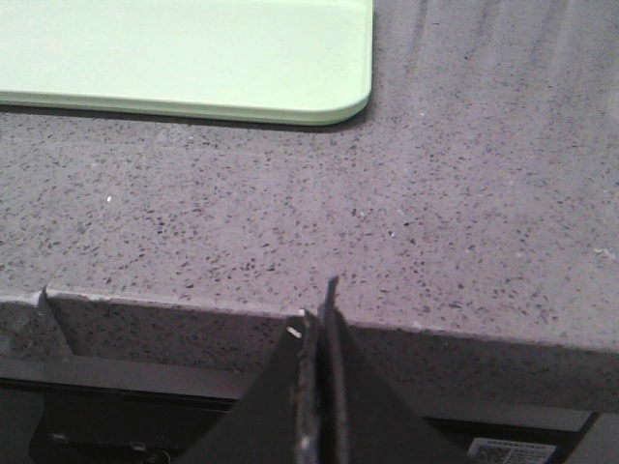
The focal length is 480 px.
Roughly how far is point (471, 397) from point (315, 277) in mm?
74

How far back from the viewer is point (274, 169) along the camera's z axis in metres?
0.240

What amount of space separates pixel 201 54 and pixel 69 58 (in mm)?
91

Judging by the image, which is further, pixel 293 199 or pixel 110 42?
pixel 110 42

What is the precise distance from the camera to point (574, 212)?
21.6 cm

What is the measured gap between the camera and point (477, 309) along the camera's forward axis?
171 mm

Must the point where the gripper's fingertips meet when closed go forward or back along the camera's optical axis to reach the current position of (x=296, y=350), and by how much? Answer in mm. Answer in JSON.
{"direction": "back", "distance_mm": 23}

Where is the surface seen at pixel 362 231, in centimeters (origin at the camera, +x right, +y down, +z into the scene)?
(2.4, 0.5, 20.4)

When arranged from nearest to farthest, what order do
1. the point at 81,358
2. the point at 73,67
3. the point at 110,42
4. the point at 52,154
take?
the point at 81,358, the point at 52,154, the point at 73,67, the point at 110,42

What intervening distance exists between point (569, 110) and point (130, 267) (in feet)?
0.883

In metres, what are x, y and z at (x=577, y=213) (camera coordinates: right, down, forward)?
(0.122, -0.003, 0.215)

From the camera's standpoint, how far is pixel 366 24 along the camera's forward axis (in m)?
0.406

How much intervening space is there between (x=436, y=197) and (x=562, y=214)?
55 mm

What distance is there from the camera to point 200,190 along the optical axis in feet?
0.740

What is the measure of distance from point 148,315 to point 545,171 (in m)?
0.199

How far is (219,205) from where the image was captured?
216 mm

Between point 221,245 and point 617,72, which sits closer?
point 221,245

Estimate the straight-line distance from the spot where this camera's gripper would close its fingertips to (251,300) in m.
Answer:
0.061

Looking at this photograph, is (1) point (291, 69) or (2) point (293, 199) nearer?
(2) point (293, 199)

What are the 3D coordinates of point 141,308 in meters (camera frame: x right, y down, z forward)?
(-0.060, 0.032, 0.173)

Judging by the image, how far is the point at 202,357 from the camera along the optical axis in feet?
0.606

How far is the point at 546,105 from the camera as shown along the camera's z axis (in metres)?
0.301

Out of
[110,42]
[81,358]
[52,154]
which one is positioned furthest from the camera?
[110,42]

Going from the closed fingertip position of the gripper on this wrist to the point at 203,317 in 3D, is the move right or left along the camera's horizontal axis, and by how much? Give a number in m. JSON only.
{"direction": "left", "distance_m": 0.040}

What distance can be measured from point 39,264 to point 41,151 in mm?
91

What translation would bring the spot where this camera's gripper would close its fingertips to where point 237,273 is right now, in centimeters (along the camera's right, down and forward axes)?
(-3.0, -1.2, 6.7)

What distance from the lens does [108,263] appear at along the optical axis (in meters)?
0.187
